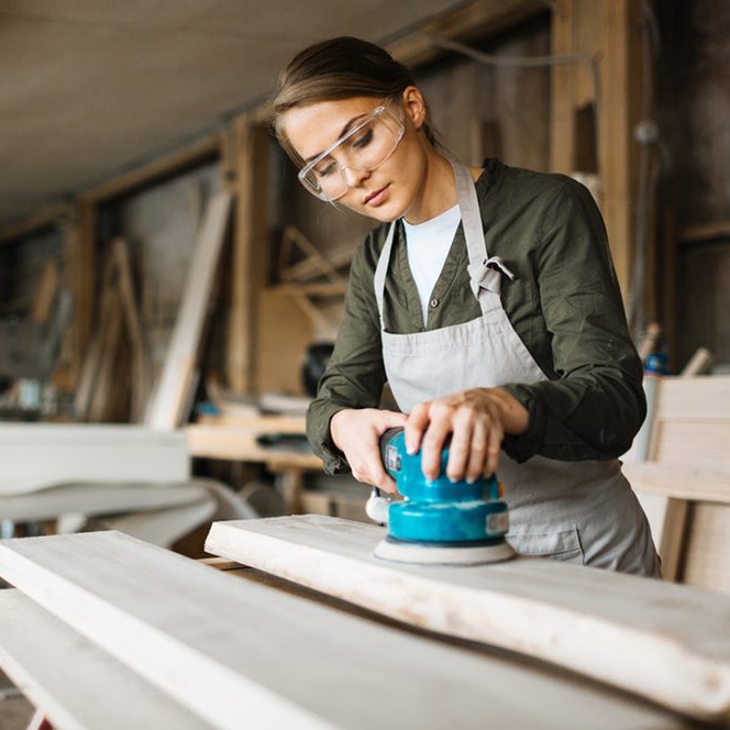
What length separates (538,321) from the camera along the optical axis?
162cm

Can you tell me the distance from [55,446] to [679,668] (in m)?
3.76

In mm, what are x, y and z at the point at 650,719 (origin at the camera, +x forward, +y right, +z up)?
(800, 232, -288)

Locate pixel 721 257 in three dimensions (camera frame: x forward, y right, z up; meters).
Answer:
(4.09, 1.48, 0.45)

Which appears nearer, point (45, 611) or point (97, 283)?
point (45, 611)

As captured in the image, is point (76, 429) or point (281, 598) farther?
point (76, 429)

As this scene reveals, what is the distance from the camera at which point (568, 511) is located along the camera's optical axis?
166 cm

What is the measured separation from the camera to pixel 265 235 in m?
6.97

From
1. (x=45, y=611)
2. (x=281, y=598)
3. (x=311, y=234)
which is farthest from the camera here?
(x=311, y=234)

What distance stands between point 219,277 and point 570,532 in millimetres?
5784

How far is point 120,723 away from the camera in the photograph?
1.12 metres

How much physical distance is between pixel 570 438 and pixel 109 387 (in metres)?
8.15

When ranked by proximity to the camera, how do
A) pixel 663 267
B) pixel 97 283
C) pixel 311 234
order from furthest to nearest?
pixel 97 283, pixel 311 234, pixel 663 267

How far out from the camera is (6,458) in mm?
4145

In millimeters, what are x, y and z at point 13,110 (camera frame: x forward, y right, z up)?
(6762, -2424, 1756)

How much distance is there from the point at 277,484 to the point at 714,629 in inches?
237

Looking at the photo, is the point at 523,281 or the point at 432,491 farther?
the point at 523,281

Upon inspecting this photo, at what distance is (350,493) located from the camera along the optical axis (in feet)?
20.6

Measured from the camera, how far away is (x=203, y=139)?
24.7 feet

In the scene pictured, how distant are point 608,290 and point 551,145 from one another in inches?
139

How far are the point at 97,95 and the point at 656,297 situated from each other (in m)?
4.04

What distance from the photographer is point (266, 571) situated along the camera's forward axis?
155 centimetres

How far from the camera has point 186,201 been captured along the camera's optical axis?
27.4 ft
